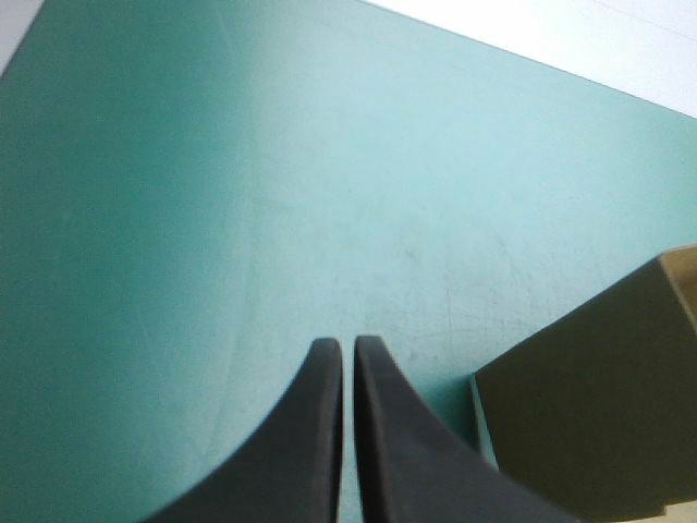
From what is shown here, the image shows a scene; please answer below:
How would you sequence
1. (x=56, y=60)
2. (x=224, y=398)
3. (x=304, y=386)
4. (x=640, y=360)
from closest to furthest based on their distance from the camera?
(x=304, y=386)
(x=640, y=360)
(x=224, y=398)
(x=56, y=60)

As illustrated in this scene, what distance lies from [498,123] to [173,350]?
14.76 inches

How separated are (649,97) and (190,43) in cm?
52.5

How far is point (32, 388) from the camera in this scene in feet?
0.99

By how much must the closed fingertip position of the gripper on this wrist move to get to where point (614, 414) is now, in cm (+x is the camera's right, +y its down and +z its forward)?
(13.1, 5.7, 14.8)

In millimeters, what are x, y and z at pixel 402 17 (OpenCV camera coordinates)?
(61, -227, 568)

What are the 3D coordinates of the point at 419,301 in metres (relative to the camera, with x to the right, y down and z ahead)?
(0.058, 0.051, 0.409)

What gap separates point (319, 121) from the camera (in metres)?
0.47

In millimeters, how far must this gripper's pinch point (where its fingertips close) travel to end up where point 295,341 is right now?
248

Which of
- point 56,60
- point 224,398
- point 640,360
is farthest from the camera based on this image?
point 56,60

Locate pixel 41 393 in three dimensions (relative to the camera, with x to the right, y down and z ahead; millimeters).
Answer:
(-167, 88, 301)

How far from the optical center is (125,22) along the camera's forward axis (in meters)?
0.45

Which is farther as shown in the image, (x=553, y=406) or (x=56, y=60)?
(x=56, y=60)

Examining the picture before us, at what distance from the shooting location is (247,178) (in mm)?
413

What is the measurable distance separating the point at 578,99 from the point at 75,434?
567 millimetres

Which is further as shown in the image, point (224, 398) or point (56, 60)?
point (56, 60)

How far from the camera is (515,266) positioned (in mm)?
456

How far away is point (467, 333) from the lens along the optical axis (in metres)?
0.41

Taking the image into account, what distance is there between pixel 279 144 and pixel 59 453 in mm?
261

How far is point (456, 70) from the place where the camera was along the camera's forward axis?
0.56m

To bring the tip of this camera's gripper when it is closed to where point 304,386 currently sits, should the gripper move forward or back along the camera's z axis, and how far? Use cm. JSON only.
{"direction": "back", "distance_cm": 2.7}

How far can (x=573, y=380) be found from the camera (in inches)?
11.70

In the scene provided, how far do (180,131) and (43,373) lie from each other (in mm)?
196

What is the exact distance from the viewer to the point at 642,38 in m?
0.70

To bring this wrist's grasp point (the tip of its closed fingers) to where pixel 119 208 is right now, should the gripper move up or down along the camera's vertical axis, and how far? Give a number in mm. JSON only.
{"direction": "up", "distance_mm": 49}

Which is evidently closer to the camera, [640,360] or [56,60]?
[640,360]

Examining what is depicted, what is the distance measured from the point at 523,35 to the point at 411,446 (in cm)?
63.7
